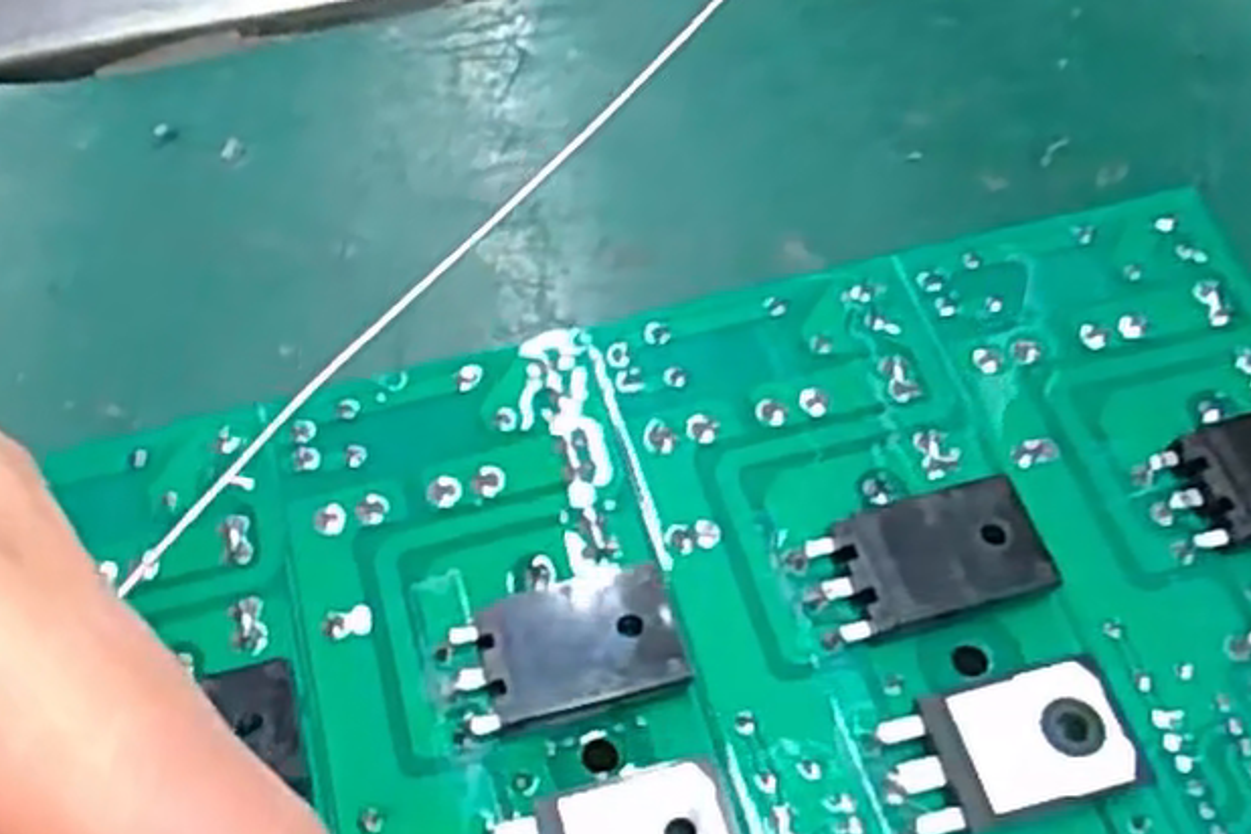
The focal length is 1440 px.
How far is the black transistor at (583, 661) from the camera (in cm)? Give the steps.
Endpoints: (449, 687), (675, 623)
Actual size ≈ 2.7 cm
Size in pixels = √((675 - 449)² + (687 - 623)²) = 235 px
Depth = focal length × actual size / size in pixels = 1440 × 2.7 / 235 = 16.5 cm
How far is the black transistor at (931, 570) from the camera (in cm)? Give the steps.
Endpoints: (817, 593), (1036, 531)
Actual size ≈ 2.7 cm
Size in pixels = √((1036 - 817)² + (593 - 531)²) = 228 px
Depth = focal length × actual size / size in pixels = 1440 × 2.7 / 228 = 17.1 cm
